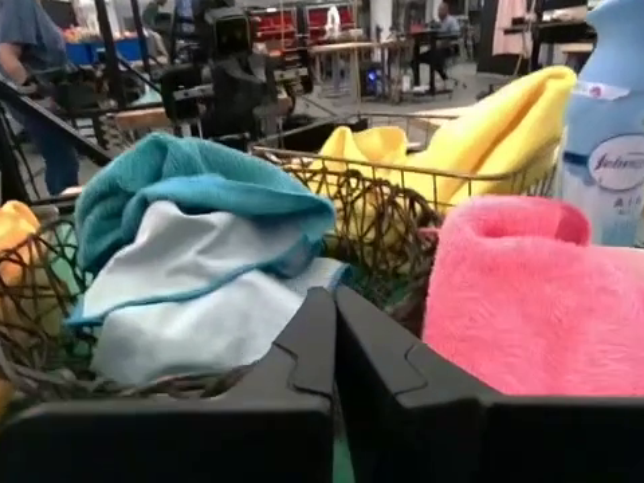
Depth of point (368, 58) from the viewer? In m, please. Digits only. 5.278
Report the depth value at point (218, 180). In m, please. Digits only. 0.310
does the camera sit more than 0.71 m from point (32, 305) No
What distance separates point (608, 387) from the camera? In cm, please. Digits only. 19.2
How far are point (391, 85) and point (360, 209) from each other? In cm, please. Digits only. 539.8
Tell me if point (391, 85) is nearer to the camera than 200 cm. No
